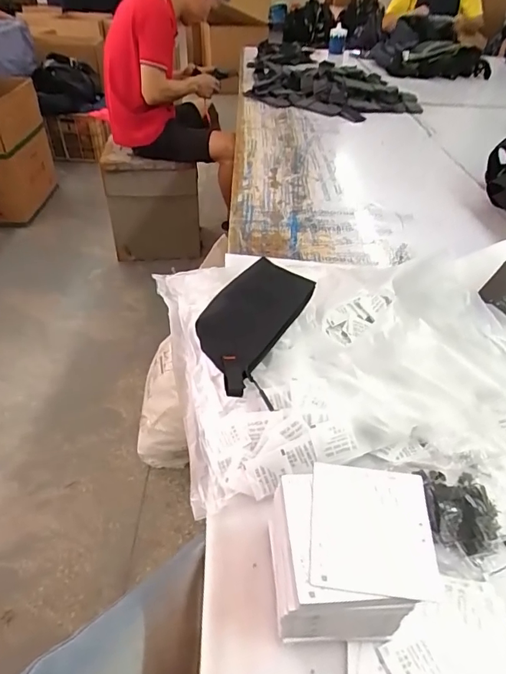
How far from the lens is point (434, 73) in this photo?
2.339 metres

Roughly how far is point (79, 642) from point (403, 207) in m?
0.989

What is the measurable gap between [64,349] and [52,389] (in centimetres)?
17.4

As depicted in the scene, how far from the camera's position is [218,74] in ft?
7.156

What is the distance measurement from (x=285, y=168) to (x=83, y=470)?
1006mm

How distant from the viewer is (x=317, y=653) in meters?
0.351

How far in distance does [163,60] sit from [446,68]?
4.869 ft

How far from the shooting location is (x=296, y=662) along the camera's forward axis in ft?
1.133

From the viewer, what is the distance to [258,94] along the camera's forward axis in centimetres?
179.0

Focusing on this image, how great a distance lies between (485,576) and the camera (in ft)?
1.302

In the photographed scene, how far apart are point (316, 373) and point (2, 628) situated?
3.340 feet

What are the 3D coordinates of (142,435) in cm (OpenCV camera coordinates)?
(-31.3, 27.8, 128.3)

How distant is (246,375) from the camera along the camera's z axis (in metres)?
0.477

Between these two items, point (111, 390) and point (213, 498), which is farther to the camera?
point (111, 390)

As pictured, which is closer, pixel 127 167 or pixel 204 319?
pixel 204 319

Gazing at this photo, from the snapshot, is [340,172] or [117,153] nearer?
[340,172]

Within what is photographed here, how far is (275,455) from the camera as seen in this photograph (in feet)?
1.472

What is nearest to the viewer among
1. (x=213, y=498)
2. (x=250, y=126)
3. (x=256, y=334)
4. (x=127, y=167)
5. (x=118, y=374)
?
(x=213, y=498)

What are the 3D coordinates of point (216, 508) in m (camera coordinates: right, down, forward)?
(-0.036, 0.167, 0.439)

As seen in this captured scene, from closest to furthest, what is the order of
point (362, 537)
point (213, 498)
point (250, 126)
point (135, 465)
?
1. point (362, 537)
2. point (213, 498)
3. point (135, 465)
4. point (250, 126)

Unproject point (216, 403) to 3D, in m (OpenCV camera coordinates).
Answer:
(-0.040, 0.072, 0.486)

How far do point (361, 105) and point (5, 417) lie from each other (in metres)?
1.721

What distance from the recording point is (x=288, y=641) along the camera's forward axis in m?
0.352
